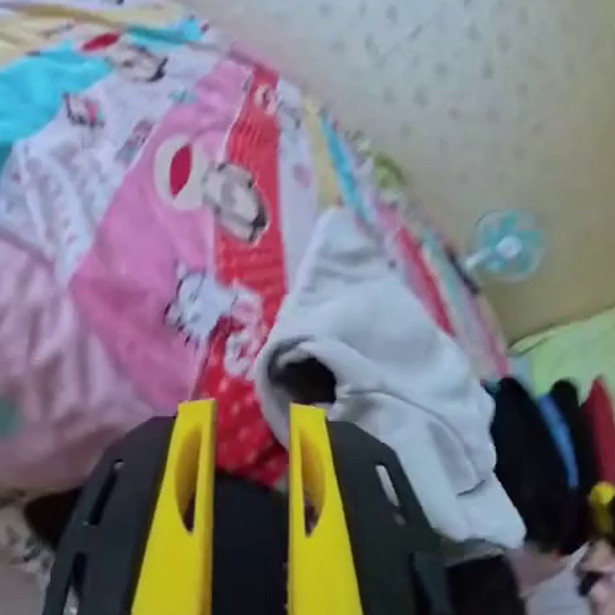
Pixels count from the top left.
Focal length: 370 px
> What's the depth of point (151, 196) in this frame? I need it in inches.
Somewhere near 14 inches.
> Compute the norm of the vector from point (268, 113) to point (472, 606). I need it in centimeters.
Estimated: 110 centimeters.
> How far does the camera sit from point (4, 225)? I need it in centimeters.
Roughly 20 centimeters.
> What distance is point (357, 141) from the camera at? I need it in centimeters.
Looks like 156 centimeters.
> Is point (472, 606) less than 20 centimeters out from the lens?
no
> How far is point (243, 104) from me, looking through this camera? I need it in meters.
It's 0.81 meters away.
